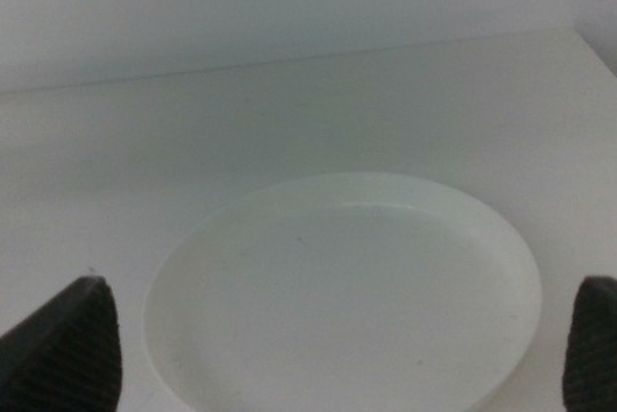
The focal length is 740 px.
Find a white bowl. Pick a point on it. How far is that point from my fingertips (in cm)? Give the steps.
Where the fingertips would meet: pixel (345, 332), depth ≈ 11.9 cm
White bowl: pixel (345, 297), depth ≈ 36.5 cm
Forward = object depth - fingertip depth = 36.5 - 11.9 = 24.6 cm
Right of the fingertips ≈ 1.4 cm
Down from the fingertips ≈ 4.9 cm
Total distance = √(forward² + right² + down²) = √(24.6² + 1.4² + 4.9²) = 25.1 cm
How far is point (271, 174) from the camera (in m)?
0.486
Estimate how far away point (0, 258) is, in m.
0.438
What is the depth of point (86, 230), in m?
0.453
